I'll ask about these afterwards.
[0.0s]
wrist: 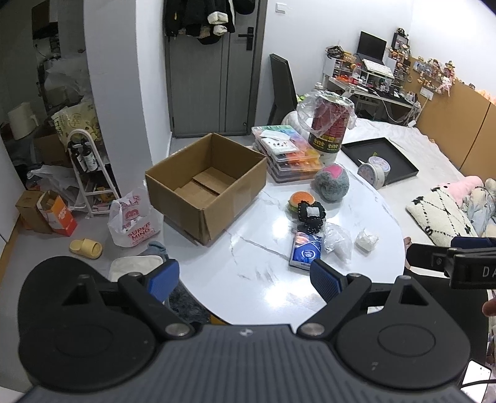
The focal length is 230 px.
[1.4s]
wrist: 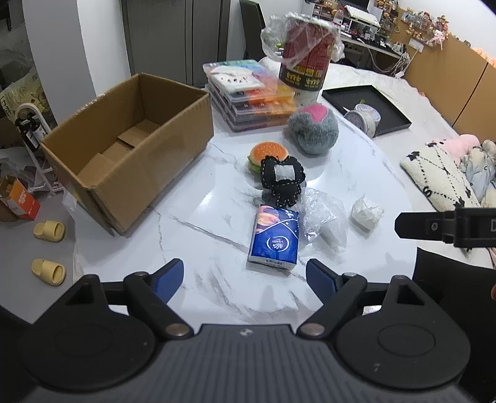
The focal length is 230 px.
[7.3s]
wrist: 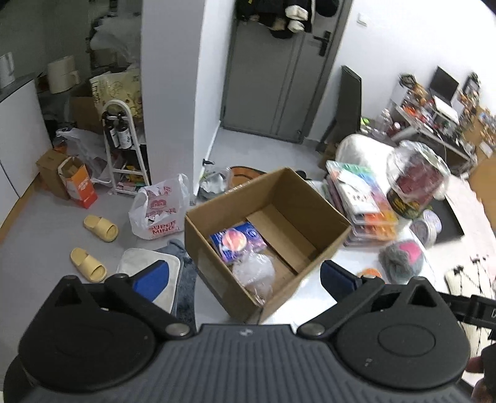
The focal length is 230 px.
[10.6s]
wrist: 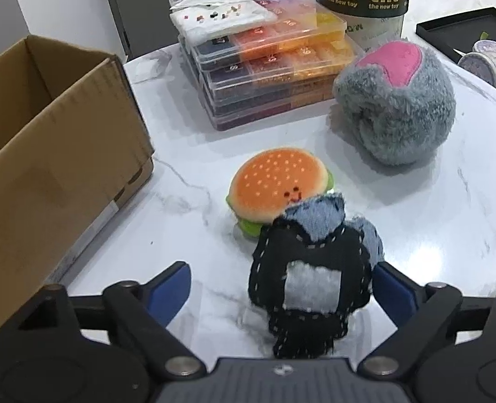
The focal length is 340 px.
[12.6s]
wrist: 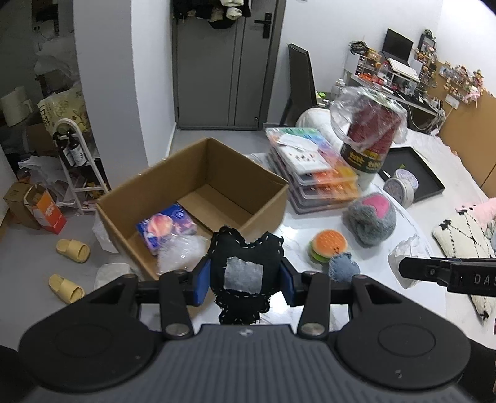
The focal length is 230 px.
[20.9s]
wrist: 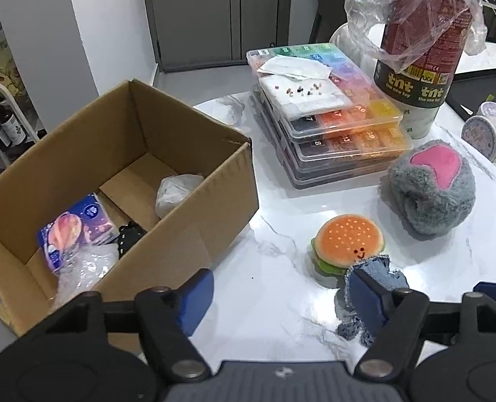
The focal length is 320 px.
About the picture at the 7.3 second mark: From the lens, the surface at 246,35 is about 134.3 centimetres away.
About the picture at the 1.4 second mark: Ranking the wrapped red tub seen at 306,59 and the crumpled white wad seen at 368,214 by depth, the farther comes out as the wrapped red tub.
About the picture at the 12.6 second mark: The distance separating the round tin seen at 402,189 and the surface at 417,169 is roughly 45.9 centimetres.
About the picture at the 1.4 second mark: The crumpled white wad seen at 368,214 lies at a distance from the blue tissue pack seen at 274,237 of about 14.0 centimetres.
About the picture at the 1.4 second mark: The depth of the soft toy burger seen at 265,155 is 31.9 centimetres.
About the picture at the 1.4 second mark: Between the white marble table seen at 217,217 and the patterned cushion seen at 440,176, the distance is 96.7 centimetres.
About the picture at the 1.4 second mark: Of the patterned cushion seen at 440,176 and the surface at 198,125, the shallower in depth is the surface at 198,125.
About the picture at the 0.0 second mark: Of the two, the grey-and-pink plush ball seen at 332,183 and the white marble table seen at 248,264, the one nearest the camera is the white marble table.
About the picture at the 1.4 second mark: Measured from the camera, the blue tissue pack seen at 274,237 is 25.5 centimetres away.
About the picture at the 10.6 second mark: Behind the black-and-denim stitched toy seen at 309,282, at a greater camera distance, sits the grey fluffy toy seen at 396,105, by 3.0 centimetres.
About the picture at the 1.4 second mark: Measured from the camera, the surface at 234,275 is 25.0 centimetres away.
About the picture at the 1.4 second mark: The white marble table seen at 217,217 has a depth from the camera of 29.1 centimetres.
